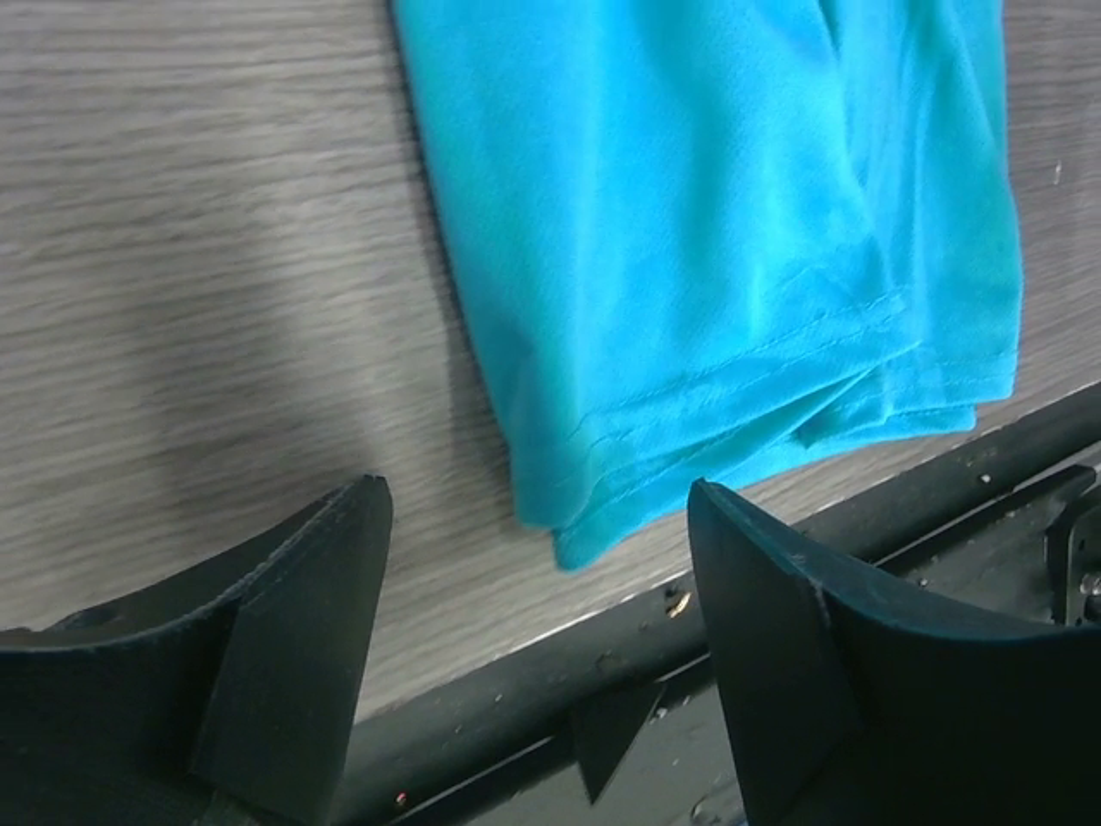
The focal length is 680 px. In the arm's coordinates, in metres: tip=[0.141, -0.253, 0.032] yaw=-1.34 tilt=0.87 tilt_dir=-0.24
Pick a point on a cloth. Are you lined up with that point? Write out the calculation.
Cloth: at (728, 215)
Going straight down, the gripper lands at: (516, 489)
Error right in the picture: about 0.055 m
Error up in the picture: about 0.065 m
Picture right, in the arm's axes = (cos(yaw), sin(yaw)) = (cos(-1.34), sin(-1.34)) = (0.229, -0.973)
Picture up, in the arm's axes = (-sin(yaw), cos(yaw)) = (0.973, 0.229)
Move = error right * picture right + error up * picture up = 0.055 * (0.229, -0.973) + 0.065 * (0.973, 0.229) = (0.076, -0.039) m
Target = tip + move = (0.141, -0.253) + (0.076, -0.039) = (0.217, -0.292) m
Length of the move = sqrt(0.076^2 + (-0.039)^2) = 0.085 m
Lined up (within 0.02 m)? 0.085 >= 0.02, so no
